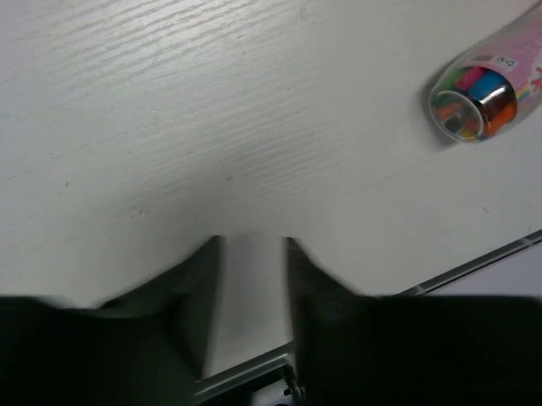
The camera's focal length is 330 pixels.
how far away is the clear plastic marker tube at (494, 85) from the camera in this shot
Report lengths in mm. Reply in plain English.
Around 169 mm.
